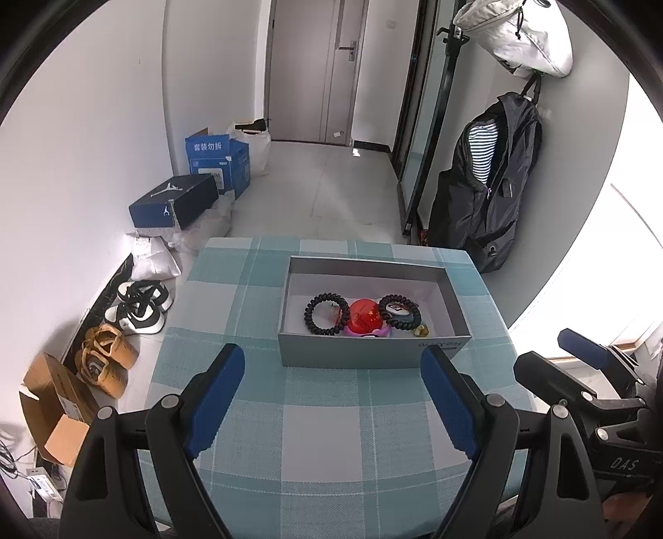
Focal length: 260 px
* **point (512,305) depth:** 0.471 metres
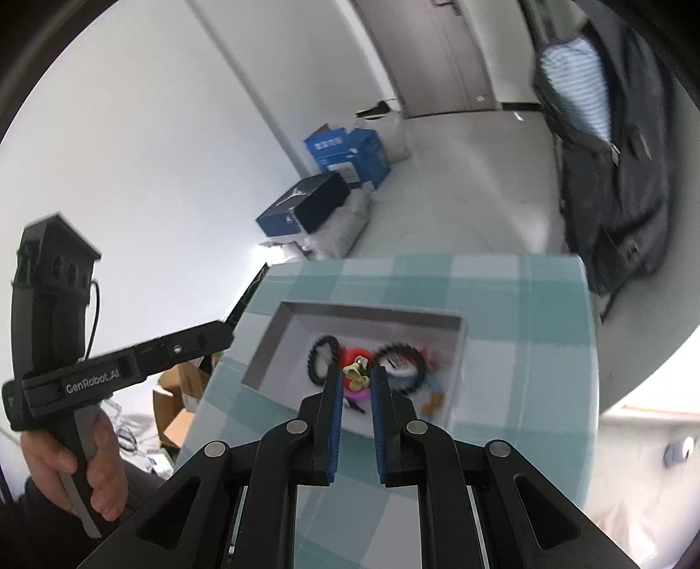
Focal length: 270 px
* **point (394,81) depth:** 1.704 metres
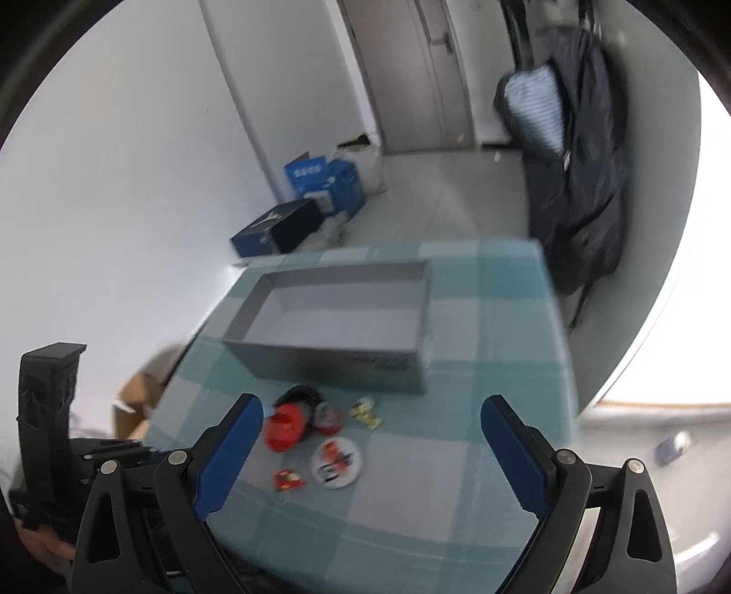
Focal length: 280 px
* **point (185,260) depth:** 0.883 metres
